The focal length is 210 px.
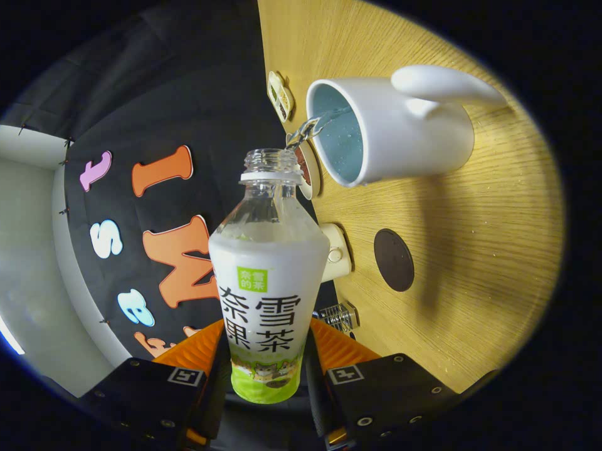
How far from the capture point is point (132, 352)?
0.652m

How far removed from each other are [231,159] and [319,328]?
679mm

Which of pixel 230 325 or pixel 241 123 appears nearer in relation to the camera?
pixel 230 325

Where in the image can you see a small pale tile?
(280,95)

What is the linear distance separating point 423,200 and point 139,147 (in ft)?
3.176

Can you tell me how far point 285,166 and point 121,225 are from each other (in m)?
0.894

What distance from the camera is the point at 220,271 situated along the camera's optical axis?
8.2cm

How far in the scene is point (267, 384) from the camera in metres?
0.093

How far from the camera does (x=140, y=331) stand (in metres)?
0.644

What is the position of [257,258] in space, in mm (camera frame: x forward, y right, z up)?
(74, -16, -14)

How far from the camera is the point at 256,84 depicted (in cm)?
64.1

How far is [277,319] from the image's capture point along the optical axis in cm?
8.4

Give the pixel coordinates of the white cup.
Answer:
[405, 135]

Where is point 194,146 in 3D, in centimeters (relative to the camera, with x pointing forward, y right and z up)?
(63.5, -38.1, 34.6)

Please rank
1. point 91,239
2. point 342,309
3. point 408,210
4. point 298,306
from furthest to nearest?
point 91,239 → point 342,309 → point 408,210 → point 298,306

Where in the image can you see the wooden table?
[487, 250]

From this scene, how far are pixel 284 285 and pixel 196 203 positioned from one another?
67.1cm

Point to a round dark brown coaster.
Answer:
(394, 259)

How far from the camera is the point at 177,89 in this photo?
60.6cm

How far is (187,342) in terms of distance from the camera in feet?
0.280

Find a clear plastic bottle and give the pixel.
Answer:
[268, 270]
